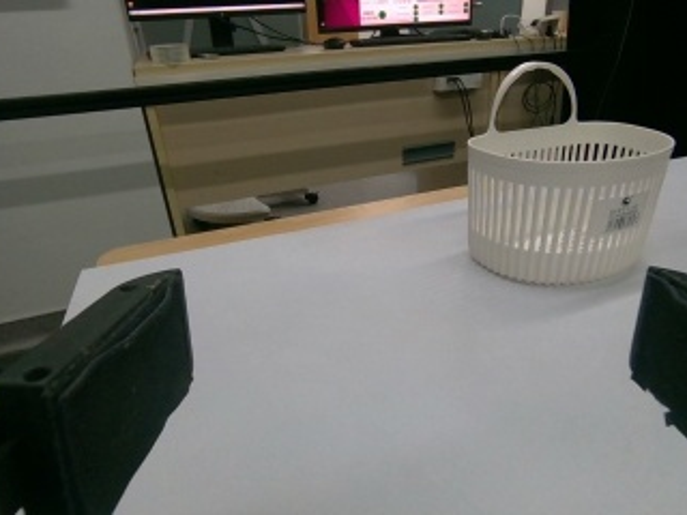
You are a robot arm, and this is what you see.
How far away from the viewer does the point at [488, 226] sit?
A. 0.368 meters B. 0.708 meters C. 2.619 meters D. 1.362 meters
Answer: A
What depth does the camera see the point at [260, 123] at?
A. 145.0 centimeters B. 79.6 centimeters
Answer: A
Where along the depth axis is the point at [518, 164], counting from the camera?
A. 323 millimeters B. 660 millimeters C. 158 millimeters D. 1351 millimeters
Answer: A
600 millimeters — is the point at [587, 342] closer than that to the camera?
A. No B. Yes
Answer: B
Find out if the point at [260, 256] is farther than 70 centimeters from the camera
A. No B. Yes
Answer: A
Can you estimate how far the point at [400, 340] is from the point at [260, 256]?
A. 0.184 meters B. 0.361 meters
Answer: A
